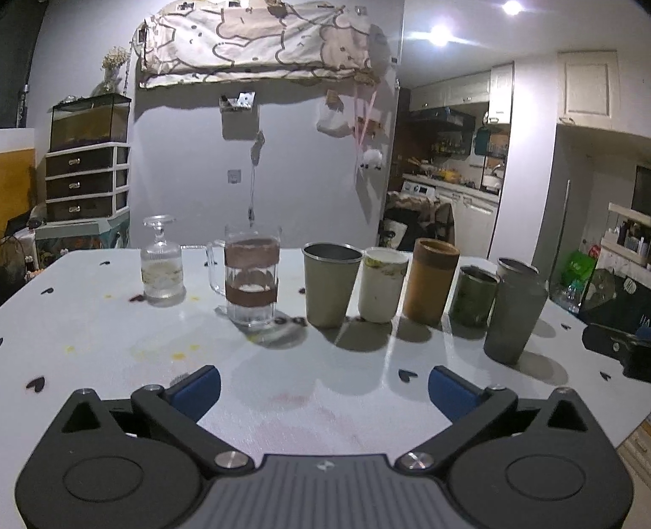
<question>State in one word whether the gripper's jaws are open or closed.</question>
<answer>Open</answer>
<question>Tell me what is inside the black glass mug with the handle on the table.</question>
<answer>The mug with the handle is clear glass with brown bands, not black.</answer>
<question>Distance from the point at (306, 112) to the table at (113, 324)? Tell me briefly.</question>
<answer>They're about 112.2 centimetres apart.</answer>
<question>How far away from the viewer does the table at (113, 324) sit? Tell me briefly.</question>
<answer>Looks like 36.2 centimetres.</answer>
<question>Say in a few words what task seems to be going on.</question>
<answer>Picking up or arranging cups</answer>
